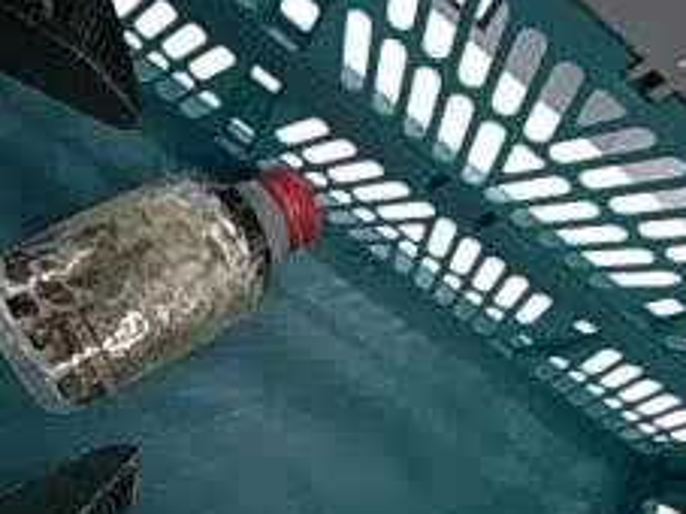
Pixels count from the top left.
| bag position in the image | Not visible. |
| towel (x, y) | Not in frame. |
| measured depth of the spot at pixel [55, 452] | 28.1 centimetres. |
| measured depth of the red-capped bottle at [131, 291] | 22.7 centimetres. |
